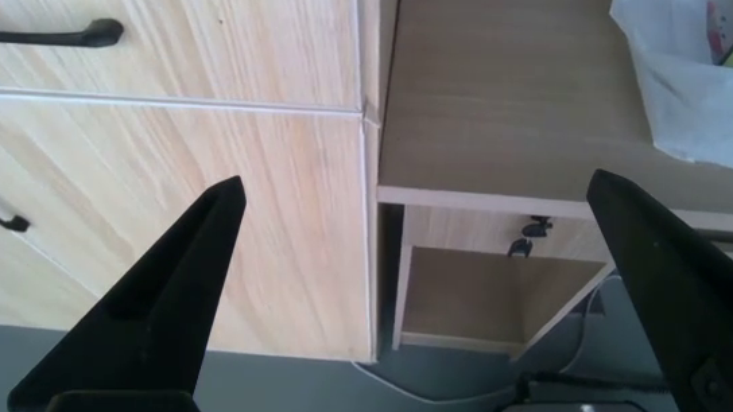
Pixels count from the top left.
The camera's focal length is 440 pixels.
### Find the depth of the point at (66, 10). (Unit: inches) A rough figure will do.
11 in

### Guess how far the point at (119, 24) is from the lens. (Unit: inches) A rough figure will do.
11 in

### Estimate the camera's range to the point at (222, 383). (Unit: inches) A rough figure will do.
39 in

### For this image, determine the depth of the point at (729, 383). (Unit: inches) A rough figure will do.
3 in

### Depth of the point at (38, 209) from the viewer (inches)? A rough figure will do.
20 in

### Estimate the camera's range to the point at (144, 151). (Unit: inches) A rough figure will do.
15 in

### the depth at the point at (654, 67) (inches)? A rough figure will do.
18 in

